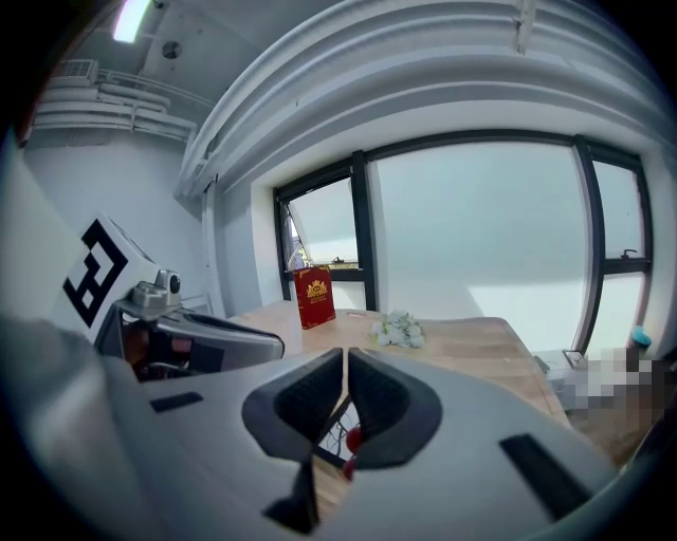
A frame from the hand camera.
What is the distance between pixel 216,305 and pixel 299,231, measured point to point?
a. 2.34 metres b. 4.31 metres c. 1.27 metres d. 0.69 metres
c
Looking at this photo, what's the depth of pixel 216,305?
a. 5.21 metres b. 2.79 metres c. 1.49 metres d. 9.74 metres
c
what is distance between pixel 219,206 and pixel 378,199
a. 1.79 metres b. 2.89 metres
a
